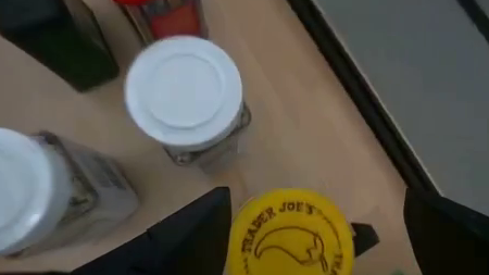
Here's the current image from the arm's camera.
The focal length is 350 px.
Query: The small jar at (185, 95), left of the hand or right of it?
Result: left
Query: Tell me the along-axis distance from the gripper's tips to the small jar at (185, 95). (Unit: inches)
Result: 1.4 inches
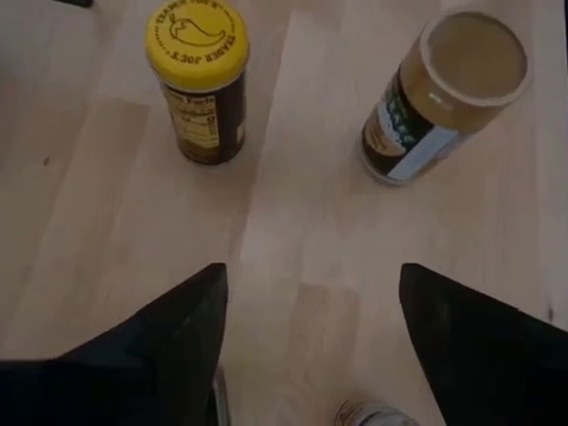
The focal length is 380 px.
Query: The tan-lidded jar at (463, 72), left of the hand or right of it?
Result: right
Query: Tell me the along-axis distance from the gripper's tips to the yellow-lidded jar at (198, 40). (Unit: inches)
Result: 3.8 inches
